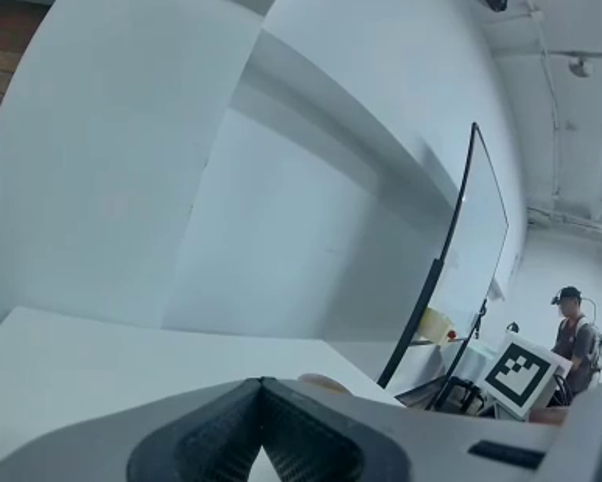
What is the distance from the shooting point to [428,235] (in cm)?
134.2

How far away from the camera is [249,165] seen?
0.64m

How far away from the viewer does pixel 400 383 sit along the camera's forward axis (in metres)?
1.71

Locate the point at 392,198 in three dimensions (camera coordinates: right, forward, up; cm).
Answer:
(41.4, 105.9, 19.4)

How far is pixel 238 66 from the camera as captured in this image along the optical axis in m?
0.41

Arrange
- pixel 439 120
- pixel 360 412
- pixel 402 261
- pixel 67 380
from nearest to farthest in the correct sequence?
pixel 360 412 < pixel 67 380 < pixel 439 120 < pixel 402 261

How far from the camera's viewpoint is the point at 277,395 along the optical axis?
0.283 ft

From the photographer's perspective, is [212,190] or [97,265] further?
[212,190]

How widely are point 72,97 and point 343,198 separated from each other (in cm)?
82.1

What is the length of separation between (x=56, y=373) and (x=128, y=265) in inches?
8.86

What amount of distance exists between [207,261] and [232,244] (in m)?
0.09

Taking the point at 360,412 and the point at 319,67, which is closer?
the point at 360,412

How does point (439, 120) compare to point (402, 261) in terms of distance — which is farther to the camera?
point (402, 261)

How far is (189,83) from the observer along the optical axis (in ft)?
1.19

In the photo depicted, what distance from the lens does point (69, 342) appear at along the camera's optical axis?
8.96 inches

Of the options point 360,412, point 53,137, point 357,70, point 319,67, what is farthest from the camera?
point 357,70

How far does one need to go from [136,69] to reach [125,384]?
20.40 inches

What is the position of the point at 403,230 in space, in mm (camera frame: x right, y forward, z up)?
(512, 1167, 55)

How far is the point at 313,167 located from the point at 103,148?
0.60m

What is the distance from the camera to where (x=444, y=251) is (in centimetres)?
79.7

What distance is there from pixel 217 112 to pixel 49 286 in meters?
0.46

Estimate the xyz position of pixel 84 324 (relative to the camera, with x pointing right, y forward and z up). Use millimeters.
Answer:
(-376, 286, -143)

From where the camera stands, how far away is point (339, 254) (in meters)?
0.93
